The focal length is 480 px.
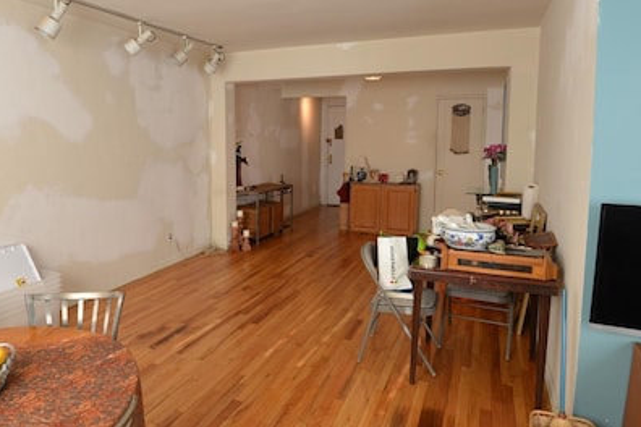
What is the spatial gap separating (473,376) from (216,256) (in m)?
3.72

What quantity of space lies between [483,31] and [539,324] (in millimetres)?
3239

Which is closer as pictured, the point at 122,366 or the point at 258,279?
the point at 122,366

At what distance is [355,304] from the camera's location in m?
4.64

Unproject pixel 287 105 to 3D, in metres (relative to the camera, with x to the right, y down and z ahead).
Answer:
(-0.66, -2.01, 8.99)

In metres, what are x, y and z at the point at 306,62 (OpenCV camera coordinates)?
(-0.18, -1.75, 5.58)

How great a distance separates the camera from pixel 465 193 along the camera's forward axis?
7.91m

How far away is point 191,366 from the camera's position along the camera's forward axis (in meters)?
3.25

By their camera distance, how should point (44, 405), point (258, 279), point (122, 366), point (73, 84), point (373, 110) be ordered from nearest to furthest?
point (44, 405), point (122, 366), point (73, 84), point (258, 279), point (373, 110)

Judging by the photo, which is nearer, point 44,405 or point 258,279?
point 44,405

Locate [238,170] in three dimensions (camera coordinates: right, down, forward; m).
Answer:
(-1.27, -0.66, 7.28)

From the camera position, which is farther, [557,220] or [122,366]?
[557,220]

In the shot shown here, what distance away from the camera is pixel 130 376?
164 centimetres

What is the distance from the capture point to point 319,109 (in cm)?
1056

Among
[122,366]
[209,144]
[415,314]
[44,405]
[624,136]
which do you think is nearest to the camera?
[44,405]

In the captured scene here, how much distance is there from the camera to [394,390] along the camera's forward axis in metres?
3.12

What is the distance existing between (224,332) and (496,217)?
7.68ft

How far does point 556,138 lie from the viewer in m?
3.39

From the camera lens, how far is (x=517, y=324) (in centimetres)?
416

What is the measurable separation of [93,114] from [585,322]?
13.6 feet

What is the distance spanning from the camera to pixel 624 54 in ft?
7.17

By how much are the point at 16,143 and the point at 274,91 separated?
5375mm

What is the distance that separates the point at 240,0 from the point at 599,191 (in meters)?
2.74
